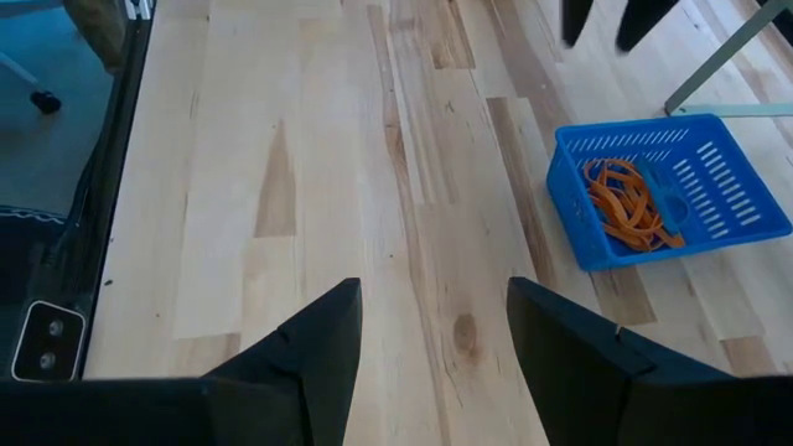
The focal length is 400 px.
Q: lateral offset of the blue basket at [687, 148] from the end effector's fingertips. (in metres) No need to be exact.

0.24 m to the right

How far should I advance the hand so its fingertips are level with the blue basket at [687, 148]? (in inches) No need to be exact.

10 in

